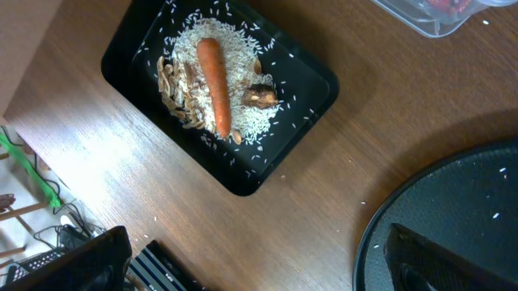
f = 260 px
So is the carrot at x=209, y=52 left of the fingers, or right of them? Should be left.
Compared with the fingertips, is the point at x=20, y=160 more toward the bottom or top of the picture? The point at x=20, y=160 is nearer the top of the picture than the fingertips.
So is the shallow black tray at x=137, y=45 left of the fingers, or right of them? Should be left.
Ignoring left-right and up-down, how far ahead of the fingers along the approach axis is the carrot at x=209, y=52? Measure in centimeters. Around 26.6 centimeters forward.
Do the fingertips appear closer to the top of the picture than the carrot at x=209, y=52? No.
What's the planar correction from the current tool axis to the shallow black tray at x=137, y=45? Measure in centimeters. You'd move 17.3 centimeters left and 3.8 centimeters up.
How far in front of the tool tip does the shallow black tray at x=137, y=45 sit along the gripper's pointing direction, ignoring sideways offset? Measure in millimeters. That'd be 324 millimeters.
